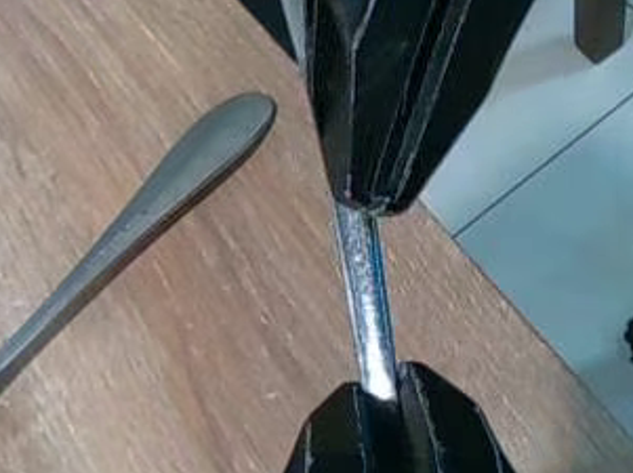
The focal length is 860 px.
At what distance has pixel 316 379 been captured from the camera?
0.684 feet

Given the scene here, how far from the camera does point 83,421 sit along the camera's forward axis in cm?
22.4

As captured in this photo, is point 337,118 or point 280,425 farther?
point 280,425

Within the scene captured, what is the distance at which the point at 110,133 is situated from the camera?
26.0 centimetres

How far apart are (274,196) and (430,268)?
0.161 feet

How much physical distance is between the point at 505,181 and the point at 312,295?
72.5 cm

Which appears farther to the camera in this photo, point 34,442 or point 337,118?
point 34,442

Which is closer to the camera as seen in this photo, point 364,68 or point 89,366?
point 364,68

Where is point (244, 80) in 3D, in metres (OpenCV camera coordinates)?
(-0.021, -0.045, 0.253)

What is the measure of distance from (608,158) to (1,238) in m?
0.752

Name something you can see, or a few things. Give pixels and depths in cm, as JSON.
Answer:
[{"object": "silver fork", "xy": [362, 301], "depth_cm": 10.8}]

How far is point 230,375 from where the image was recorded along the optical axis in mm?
216

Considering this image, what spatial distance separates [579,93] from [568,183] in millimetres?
104

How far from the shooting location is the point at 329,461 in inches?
3.42

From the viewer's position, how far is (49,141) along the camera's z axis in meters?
0.266

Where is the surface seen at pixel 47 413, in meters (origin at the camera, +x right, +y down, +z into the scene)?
(-0.074, 0.048, 0.229)

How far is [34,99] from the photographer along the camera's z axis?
0.901 ft

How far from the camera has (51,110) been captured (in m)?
0.270
